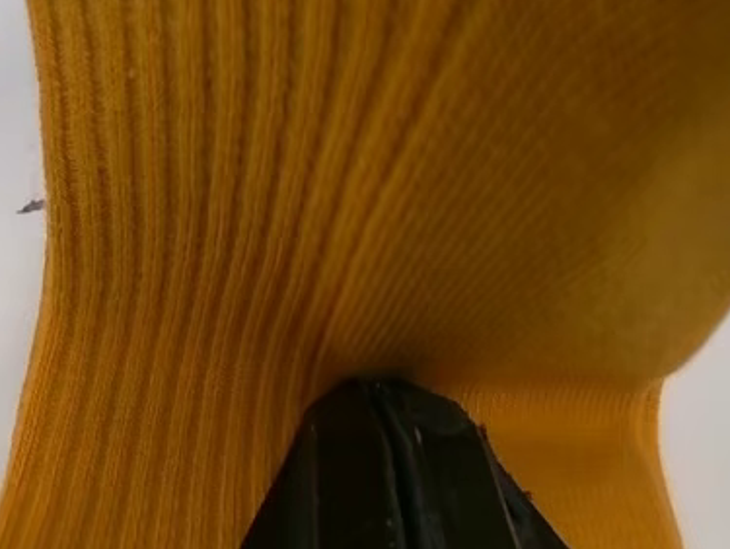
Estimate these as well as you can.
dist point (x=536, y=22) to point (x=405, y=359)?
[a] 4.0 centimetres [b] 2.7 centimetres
a
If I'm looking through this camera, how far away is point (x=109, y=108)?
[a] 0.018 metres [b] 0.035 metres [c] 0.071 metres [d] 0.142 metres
c
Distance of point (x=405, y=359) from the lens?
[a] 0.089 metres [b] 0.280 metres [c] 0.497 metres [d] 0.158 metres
a
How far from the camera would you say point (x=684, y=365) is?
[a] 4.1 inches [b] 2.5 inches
a
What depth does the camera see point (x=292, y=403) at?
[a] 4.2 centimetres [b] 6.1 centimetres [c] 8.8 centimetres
c
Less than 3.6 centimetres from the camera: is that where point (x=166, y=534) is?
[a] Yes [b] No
b
